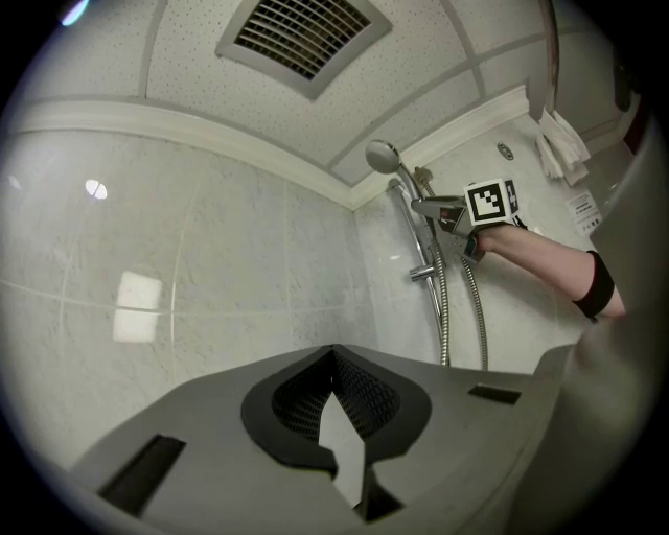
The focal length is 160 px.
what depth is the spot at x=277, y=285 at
13.7 in.
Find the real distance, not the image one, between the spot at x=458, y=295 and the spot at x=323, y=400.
17.5 in.
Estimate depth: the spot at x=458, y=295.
14.1 in.
